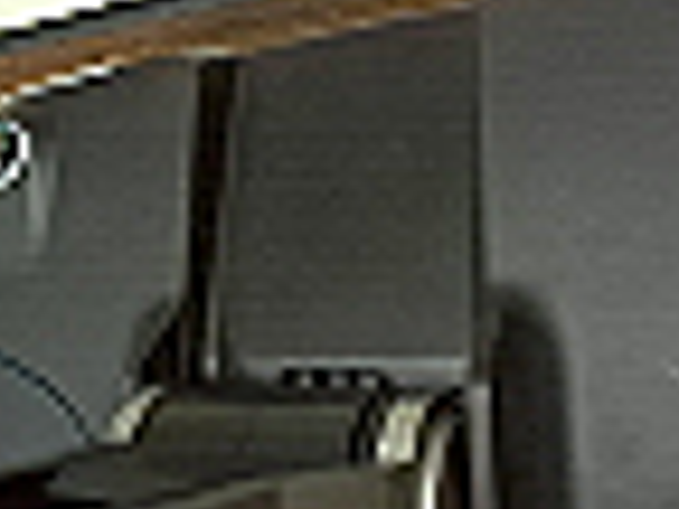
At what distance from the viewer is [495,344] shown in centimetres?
46.7

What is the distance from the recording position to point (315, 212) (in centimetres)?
57.5

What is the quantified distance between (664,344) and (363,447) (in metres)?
0.162

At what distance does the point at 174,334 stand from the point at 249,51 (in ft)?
0.732

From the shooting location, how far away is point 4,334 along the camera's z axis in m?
0.617

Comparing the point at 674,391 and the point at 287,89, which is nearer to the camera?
the point at 674,391

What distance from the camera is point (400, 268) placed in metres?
0.535

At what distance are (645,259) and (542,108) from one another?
0.096 m

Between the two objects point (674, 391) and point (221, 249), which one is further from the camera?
point (221, 249)

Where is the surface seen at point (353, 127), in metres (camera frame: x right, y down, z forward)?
(0.008, -0.086, 0.582)

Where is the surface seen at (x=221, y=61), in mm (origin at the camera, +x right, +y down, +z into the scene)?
(-87, -142, 617)

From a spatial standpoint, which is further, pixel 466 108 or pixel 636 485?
pixel 466 108

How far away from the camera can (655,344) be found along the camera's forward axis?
453 mm

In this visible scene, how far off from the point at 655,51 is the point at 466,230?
0.445 ft

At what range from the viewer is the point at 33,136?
634mm

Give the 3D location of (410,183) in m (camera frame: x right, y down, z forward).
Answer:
(0.042, -0.045, 0.550)

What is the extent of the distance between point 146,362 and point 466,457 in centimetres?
21.2

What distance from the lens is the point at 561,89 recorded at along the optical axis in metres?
0.485

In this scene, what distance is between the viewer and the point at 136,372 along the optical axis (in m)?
0.525

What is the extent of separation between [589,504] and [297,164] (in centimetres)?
27.7

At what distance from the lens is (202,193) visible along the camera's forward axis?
58.6 centimetres
